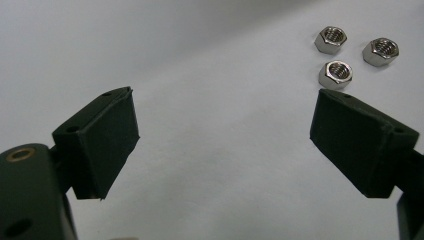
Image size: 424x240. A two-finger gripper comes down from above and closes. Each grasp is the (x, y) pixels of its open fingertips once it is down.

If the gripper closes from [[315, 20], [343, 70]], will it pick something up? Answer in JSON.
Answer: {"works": false, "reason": "blocked"}

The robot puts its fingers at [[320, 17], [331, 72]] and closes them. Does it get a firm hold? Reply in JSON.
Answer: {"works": false, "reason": "blocked"}

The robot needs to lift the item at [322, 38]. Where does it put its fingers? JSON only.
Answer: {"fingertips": [[305, 32], [352, 54]]}

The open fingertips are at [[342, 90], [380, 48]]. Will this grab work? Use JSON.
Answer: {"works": false, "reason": "blocked"}

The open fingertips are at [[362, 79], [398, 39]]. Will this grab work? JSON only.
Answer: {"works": true}

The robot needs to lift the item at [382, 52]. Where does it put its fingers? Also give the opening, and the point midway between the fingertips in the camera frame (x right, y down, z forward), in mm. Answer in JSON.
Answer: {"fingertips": [[354, 41], [401, 71]], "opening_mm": 45, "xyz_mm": [143, -56, 187]}

